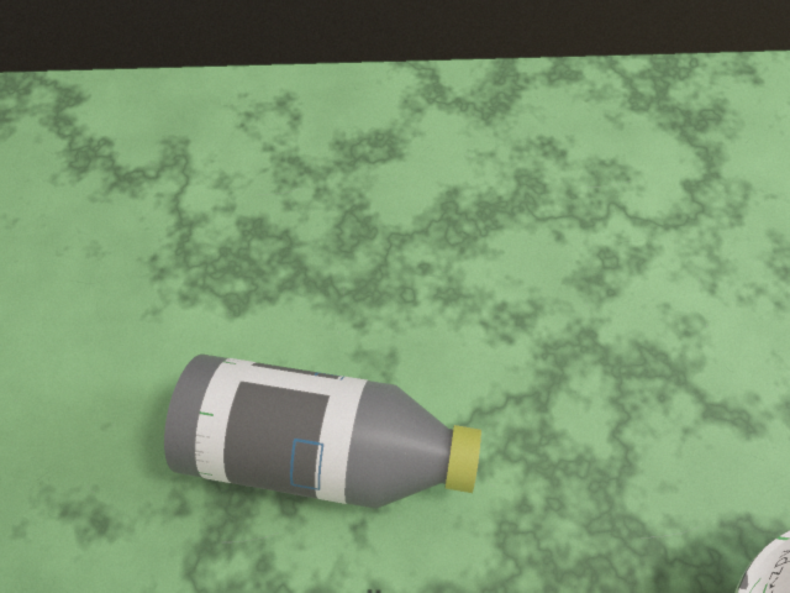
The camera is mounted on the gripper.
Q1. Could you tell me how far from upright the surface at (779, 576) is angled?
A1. 35 degrees

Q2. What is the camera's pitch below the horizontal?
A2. 64 degrees

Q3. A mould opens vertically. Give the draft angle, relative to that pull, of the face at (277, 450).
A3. 58 degrees

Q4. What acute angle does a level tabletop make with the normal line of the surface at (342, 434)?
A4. 81 degrees

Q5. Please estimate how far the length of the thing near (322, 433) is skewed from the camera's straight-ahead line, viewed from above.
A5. 77 degrees

